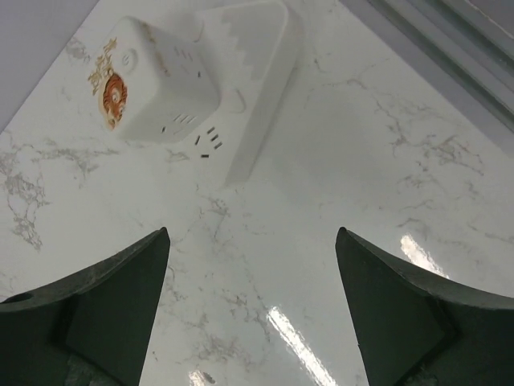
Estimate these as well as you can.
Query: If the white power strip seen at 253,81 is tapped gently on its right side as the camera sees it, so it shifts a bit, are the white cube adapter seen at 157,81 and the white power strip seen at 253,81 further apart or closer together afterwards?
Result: closer together
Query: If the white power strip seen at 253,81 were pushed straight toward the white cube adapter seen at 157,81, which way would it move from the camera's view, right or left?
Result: left
